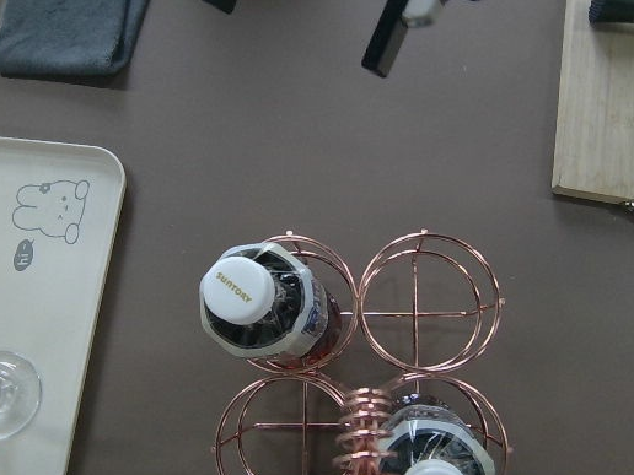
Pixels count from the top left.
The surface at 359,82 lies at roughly 53.8 centimetres from the camera.
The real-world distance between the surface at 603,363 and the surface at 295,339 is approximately 29.6 centimetres.
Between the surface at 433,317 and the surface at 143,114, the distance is 32.0 centimetres.
